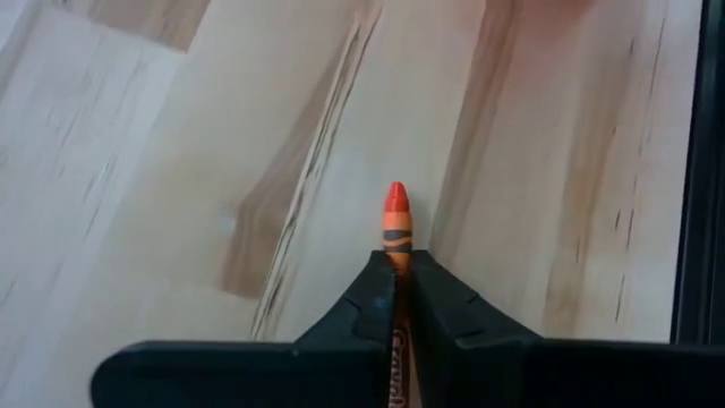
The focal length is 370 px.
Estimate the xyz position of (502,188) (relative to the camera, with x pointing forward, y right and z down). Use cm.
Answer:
(11.5, 4.3, -0.6)

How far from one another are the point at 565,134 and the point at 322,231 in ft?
0.288

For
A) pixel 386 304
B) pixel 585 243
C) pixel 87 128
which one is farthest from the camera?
pixel 585 243

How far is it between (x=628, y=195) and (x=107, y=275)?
0.522 feet

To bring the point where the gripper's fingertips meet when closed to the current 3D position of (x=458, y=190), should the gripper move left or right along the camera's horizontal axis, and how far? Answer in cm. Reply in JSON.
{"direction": "right", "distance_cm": 1.8}

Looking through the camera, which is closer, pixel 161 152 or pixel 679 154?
pixel 161 152

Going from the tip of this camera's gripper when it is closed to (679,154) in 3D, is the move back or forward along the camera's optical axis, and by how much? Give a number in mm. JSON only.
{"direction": "forward", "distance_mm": 21}

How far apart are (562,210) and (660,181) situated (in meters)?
0.042

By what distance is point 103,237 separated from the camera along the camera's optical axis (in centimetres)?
9.2

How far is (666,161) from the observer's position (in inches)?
5.09

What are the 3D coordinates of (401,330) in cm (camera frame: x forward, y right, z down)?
(9.3, 0.9, 3.1)

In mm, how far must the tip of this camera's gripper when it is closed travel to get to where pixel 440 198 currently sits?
25

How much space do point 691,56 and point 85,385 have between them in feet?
0.729

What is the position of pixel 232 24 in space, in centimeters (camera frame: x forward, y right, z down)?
(10.6, -3.9, -5.3)

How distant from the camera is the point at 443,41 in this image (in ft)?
0.390

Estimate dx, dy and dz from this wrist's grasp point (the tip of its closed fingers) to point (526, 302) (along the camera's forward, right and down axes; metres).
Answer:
(0.001, 0.039, 0.010)

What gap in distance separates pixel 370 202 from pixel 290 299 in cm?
3.5

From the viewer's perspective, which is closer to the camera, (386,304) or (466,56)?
(386,304)

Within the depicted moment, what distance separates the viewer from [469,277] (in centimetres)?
10.9

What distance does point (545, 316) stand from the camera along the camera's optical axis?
0.111 meters

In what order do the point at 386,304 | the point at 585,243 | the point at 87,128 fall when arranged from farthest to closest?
the point at 585,243 > the point at 87,128 > the point at 386,304

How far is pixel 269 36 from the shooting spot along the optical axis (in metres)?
0.108

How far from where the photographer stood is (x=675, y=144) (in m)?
0.131

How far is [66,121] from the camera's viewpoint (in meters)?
0.094

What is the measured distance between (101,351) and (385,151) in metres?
0.090

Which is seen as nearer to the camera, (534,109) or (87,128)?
(87,128)

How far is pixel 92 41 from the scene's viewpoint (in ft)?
0.322
